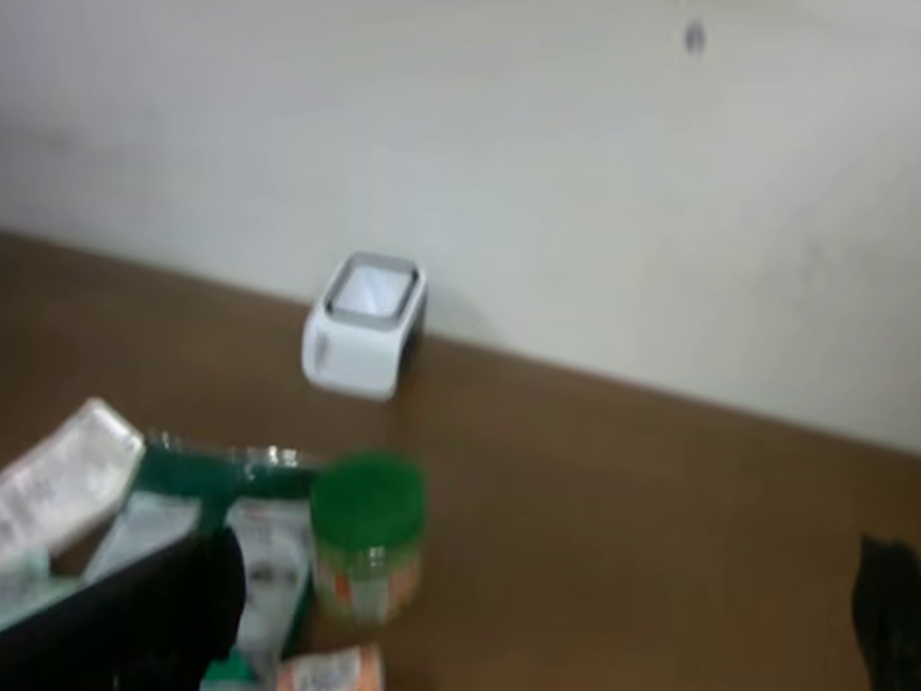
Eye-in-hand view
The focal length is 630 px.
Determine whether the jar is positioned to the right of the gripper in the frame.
nope
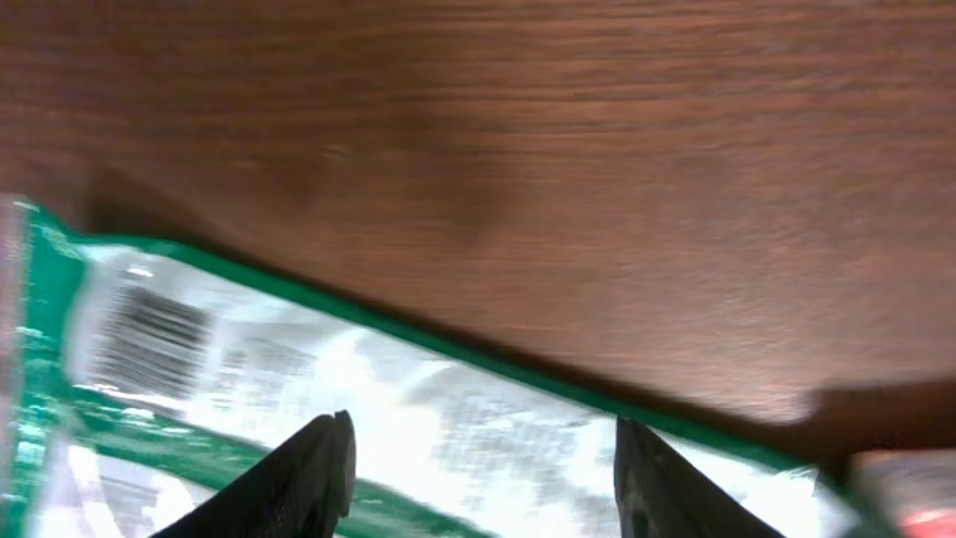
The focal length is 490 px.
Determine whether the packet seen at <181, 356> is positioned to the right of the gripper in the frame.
nope
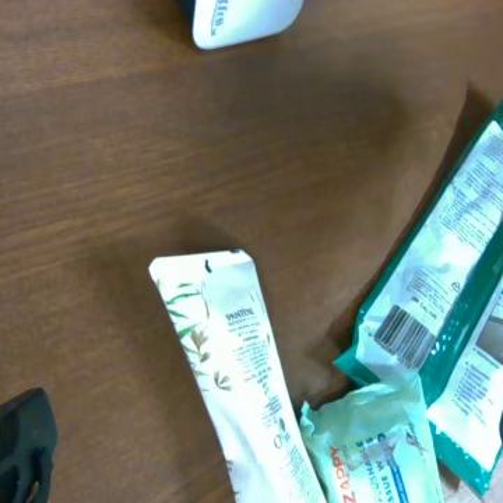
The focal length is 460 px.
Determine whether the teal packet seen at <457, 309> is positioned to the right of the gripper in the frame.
yep
